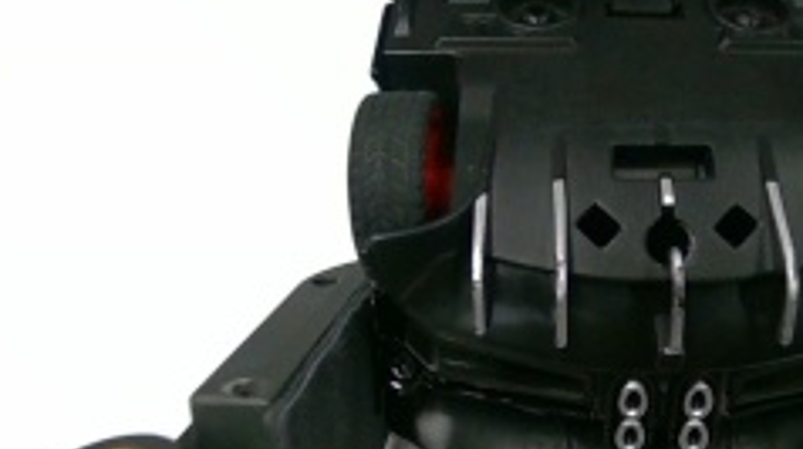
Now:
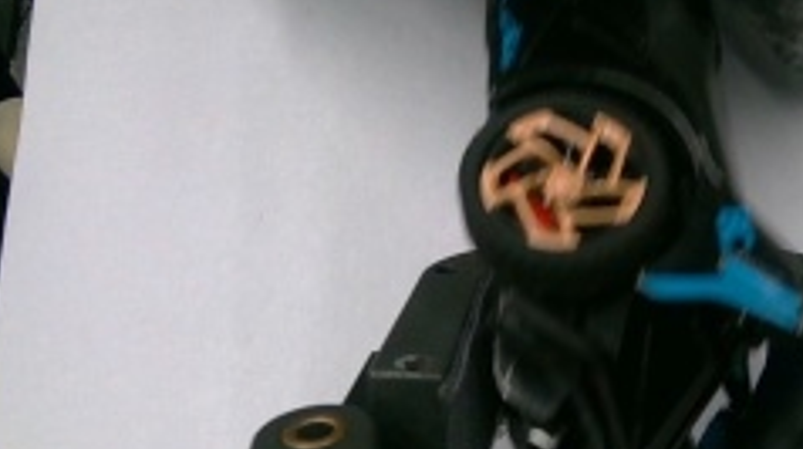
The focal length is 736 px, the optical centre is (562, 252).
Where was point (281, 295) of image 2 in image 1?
[271, 276]
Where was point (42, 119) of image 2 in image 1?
[0, 29]
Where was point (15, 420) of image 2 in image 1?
out of view
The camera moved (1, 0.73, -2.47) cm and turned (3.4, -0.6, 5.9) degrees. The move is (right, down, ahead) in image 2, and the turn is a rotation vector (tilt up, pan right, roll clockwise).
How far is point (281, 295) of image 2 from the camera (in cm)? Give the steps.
Same point in image 1: (271, 276)
Lens distortion: small
Corrected for the turn = (271, 276) rotated by (-3.4, 0.6, -5.9) degrees = (285, 349)
Shift in y = 349 - 295 = 54 px
Pixels from centre = 349 - 252 = 97 px
Depth = (focal length * move down - pixels from centre * move ahead) / shift = (736 * 0.73 - 97 * (-2.47)) / 54 = (537.28 - (-239.59)) / 54 = 776.87 / 54 = 14.4 cm
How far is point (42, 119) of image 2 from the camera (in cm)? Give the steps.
Same point in image 1: (0, 29)
Lens distortion: small
Corrected for the turn = (0, 29) rotated by (-3.4, 0.6, -5.9) degrees = (2, 134)
Shift in x = 2 - 42 = -40 px
Pixels from centre = 2 - 562 = -560 px
Depth = (focal length * move right - pixels from centre * move ahead) / shift = (736 * 1 - (-560) * (-2.47)) / (-40) = (736 - 1383.2) / (-40) = -647.2 / (-40) = 16.2 cm
